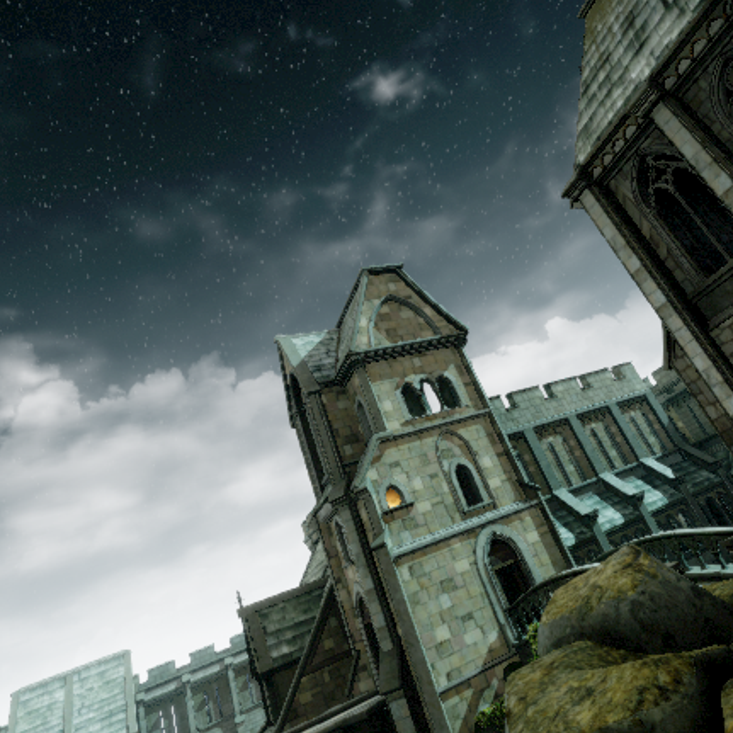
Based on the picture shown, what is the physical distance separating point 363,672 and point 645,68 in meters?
25.7

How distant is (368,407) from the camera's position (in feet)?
81.7

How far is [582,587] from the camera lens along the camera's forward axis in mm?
9189

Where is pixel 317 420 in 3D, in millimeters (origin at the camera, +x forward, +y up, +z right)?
(26462, -2452, -2304)

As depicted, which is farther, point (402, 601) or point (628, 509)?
point (628, 509)

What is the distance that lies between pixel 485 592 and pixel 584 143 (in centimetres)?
1713

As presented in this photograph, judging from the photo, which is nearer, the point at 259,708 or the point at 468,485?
the point at 468,485

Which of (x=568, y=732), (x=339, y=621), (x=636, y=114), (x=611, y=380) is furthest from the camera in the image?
(x=611, y=380)

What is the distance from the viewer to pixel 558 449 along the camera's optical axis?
97.3ft

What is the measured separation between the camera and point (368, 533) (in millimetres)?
24217

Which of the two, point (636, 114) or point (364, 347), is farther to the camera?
point (364, 347)

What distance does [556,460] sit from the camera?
96.0ft

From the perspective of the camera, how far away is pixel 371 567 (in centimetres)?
2363

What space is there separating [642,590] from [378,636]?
16953mm

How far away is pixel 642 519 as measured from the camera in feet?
90.0

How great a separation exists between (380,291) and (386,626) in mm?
14875

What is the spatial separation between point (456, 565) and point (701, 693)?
17.4 meters

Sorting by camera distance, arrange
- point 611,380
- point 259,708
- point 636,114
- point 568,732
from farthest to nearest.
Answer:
1. point 259,708
2. point 611,380
3. point 636,114
4. point 568,732

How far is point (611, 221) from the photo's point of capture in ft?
53.5

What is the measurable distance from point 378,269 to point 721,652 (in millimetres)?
22991

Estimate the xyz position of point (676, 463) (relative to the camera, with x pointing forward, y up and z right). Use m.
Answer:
(31.21, -5.36, 17.64)

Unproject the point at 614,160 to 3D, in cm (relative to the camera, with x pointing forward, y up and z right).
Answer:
(1616, 646, 778)

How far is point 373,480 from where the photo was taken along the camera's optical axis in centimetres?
2328
